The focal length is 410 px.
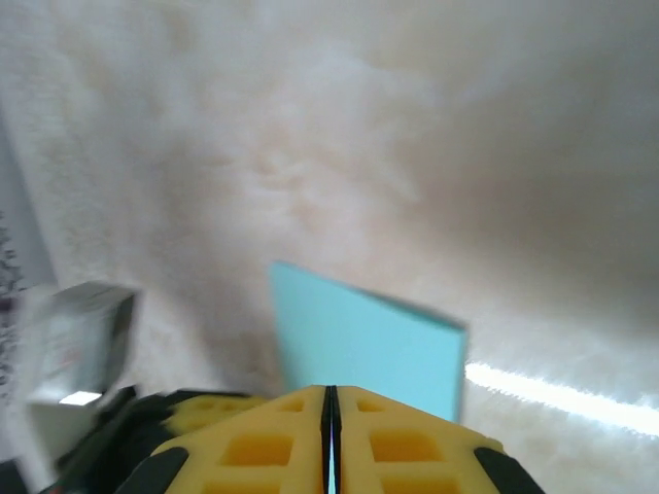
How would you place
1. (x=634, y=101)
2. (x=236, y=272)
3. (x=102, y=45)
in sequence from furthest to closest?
(x=102, y=45) > (x=236, y=272) > (x=634, y=101)

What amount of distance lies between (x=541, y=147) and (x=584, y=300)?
0.038 meters

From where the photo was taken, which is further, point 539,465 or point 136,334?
point 136,334

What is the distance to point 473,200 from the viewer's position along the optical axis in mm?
109

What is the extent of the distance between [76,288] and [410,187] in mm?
144

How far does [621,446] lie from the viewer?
0.098 meters

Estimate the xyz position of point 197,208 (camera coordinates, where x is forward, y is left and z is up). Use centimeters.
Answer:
(22.1, 7.2, 2.4)

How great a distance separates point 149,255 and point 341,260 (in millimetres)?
194

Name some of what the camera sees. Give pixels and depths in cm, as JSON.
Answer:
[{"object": "paper", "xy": [360, 345], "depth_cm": 15.6}]

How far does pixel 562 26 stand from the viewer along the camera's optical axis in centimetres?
8.4

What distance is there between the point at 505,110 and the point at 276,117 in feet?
0.287

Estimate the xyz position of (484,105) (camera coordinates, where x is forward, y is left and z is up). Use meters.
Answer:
(0.100, -0.038, 0.036)

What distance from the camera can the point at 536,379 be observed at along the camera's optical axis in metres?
0.109

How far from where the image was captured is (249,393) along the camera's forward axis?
0.776 ft

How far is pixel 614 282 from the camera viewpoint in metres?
0.090

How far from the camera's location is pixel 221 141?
18.6 centimetres

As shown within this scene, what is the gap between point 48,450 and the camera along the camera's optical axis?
17.4 centimetres

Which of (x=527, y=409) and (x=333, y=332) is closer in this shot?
(x=527, y=409)
